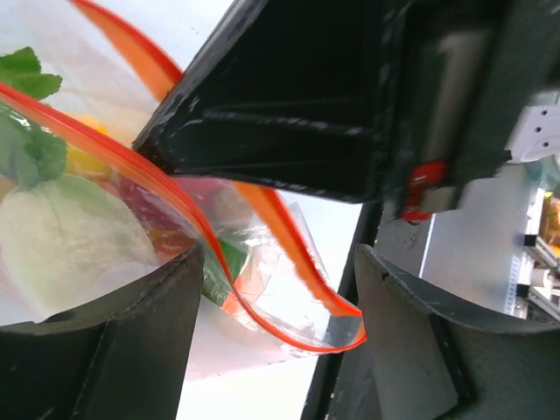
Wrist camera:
Operator: Determine whether the spot at <471, 290> is located at a distance greater than 110 centimeters from the camera. Reply YES or NO.
Robot: NO
Operator: distance between the spot at <224, 136> and the spot at <283, 35>? Answer in a sentence.
Robot: It comes to 3.1 centimeters.
Operator: Compared to the spot at <224, 136>, how much farther from the lens is the spot at <457, 280>? Tell me briefly.
Robot: About 50.3 centimeters further away.
